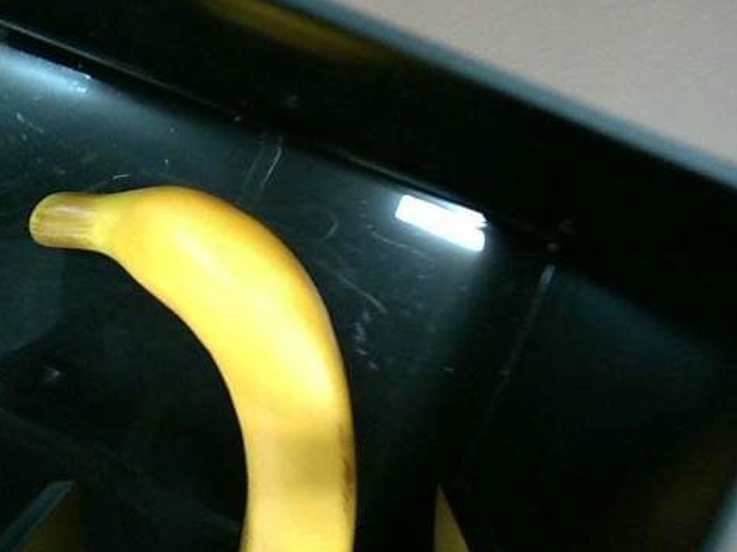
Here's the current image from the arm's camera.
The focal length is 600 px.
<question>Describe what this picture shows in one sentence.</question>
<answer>A yellow banana lies in a shiny, scratched black bin, with a pale surface visible beyond the bin's edge.</answer>
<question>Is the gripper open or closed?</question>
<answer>It looks open.</answer>
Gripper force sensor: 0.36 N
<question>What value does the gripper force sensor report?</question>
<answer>The gripper force sensor reports 0.36 N.</answer>
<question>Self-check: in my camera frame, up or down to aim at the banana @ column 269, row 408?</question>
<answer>Up</answer>
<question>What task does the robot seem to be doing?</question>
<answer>It seems to be picking up a banana from a black bin.</answer>
